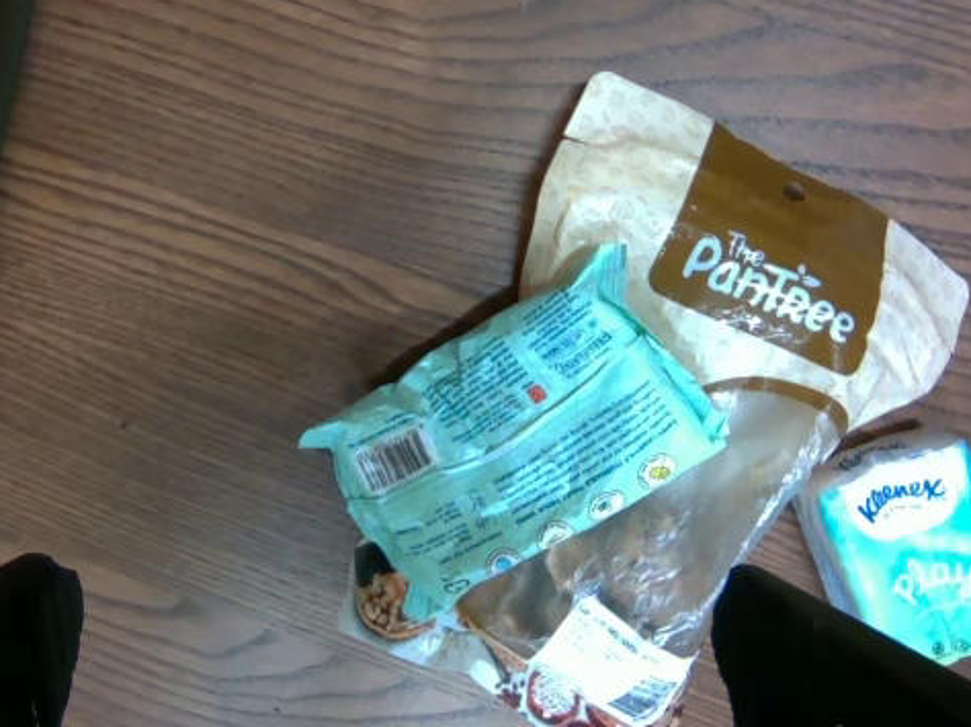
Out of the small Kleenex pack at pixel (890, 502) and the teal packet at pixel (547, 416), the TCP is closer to the teal packet.
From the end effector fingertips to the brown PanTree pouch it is eighteen centimetres.
